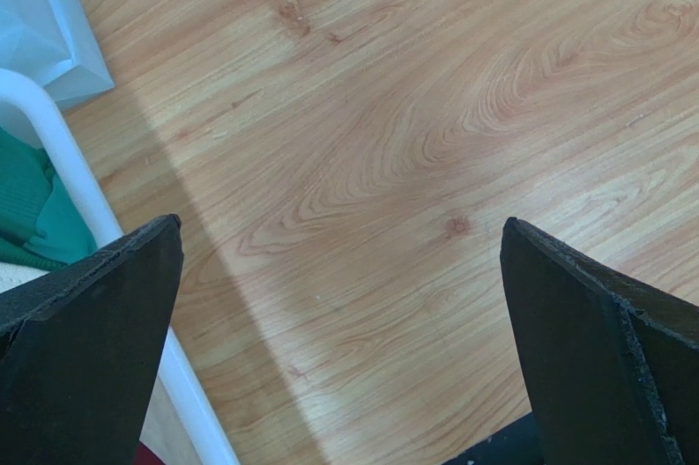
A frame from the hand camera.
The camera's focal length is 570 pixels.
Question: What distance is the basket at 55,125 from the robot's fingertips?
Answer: Around 0.172 m, I'd say.

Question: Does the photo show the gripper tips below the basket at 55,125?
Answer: Yes.

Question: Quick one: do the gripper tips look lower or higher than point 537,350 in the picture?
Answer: The gripper tips are higher in the picture.

